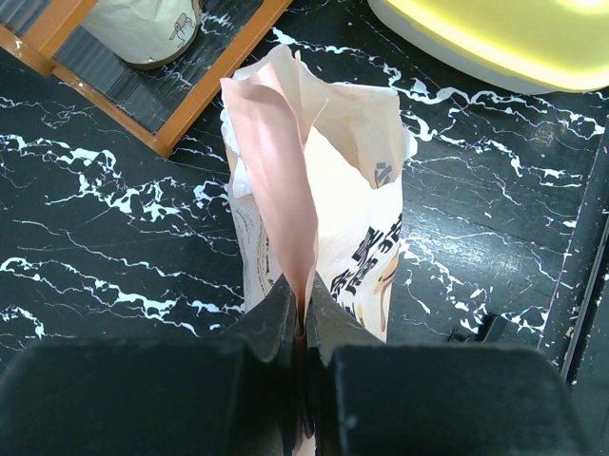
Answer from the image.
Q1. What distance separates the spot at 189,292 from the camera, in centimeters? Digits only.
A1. 39.2

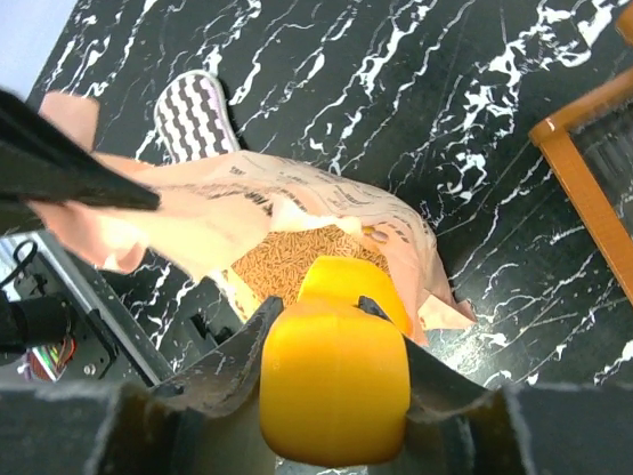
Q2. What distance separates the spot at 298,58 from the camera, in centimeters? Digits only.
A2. 45.6

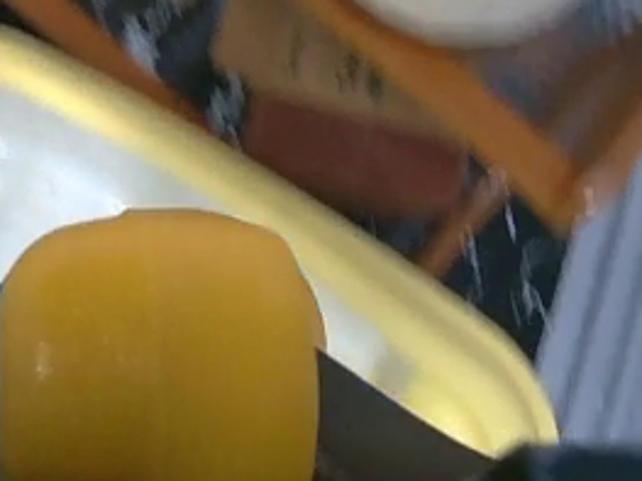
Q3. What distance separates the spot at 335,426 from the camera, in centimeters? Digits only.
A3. 8.8

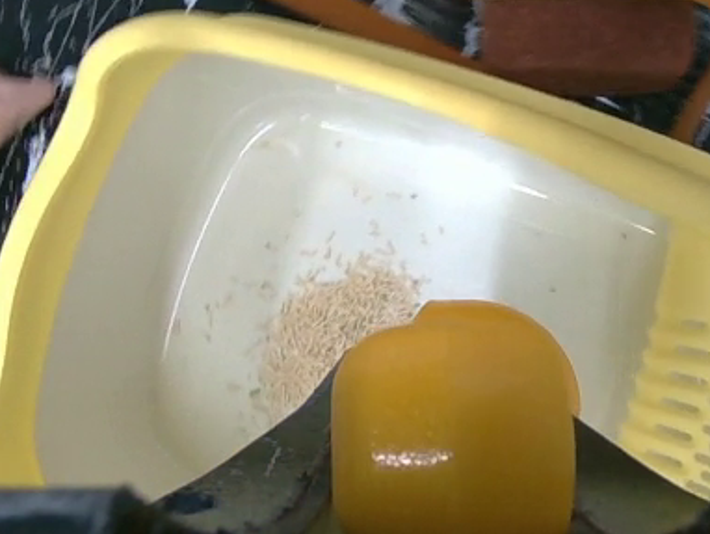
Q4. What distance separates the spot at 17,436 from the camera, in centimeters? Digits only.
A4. 34.1

